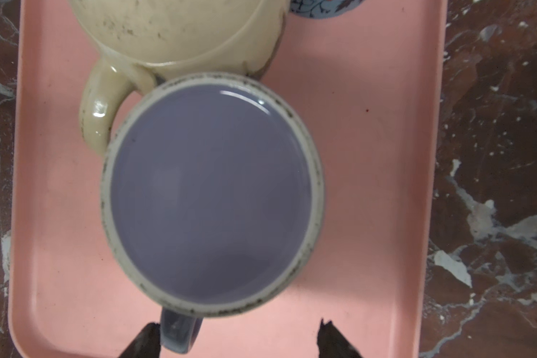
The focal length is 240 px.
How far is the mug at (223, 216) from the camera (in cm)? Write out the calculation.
True span: about 7.3 cm
Edges: (154, 89), (269, 299)
Span in pixels = sqrt((269 - 154)^2 + (299 - 89)^2) = 239 px
Distance = focal length * true span / span in pixels = 240 * 7.3 / 239 = 7.3 cm
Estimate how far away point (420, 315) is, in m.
0.139
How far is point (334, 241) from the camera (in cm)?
15.6
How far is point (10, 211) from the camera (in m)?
0.188
